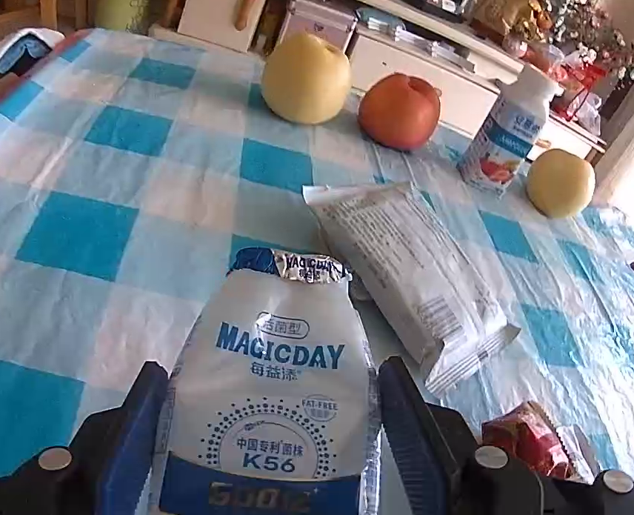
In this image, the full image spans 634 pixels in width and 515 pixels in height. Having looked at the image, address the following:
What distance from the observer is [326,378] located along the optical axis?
4.37 inches

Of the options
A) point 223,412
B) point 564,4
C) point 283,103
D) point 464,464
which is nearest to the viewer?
point 464,464

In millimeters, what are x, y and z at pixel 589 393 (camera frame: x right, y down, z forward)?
(207, 101, 287)

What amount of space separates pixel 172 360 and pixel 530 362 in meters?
0.235

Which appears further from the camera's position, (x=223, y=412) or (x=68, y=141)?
(x=68, y=141)

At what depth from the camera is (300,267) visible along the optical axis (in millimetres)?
130

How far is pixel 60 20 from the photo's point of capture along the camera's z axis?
136.2cm

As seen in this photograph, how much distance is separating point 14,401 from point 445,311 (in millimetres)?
220

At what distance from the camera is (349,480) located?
97mm

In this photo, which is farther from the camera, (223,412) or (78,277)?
(78,277)

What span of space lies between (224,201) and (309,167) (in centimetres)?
9.2

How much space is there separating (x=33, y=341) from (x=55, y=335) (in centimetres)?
1.1

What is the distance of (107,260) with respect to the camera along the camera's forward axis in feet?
0.704

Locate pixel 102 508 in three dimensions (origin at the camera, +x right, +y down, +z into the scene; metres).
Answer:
(-0.034, 0.042, 0.061)

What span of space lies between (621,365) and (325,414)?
35.8 centimetres

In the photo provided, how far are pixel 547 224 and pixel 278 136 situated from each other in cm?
30.8

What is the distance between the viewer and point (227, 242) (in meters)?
0.257

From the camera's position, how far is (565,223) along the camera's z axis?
18.95 inches

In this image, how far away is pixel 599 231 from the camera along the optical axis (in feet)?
1.716

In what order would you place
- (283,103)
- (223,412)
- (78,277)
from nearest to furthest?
1. (223,412)
2. (78,277)
3. (283,103)

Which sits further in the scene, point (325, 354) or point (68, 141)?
point (68, 141)

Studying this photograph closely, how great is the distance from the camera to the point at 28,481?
0.059 m

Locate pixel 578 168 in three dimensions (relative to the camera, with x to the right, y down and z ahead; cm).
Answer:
(29.0, -9.6, 43.4)
